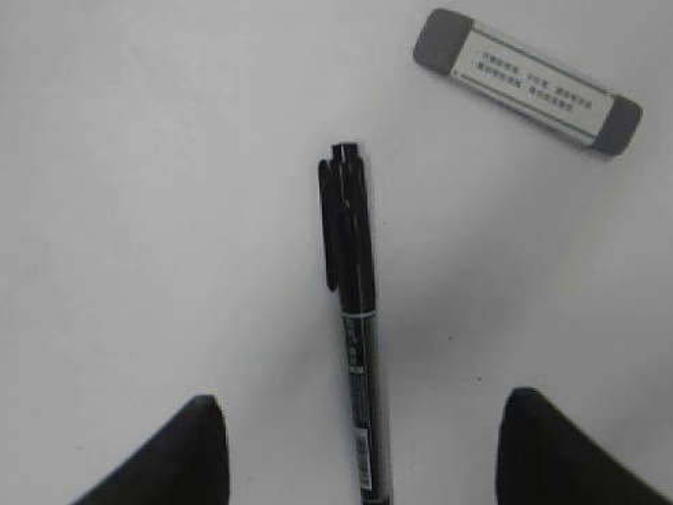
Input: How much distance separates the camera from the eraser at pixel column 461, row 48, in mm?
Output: 185
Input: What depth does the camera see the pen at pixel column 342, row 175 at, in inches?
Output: 8
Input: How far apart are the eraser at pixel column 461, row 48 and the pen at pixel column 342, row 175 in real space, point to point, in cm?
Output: 5
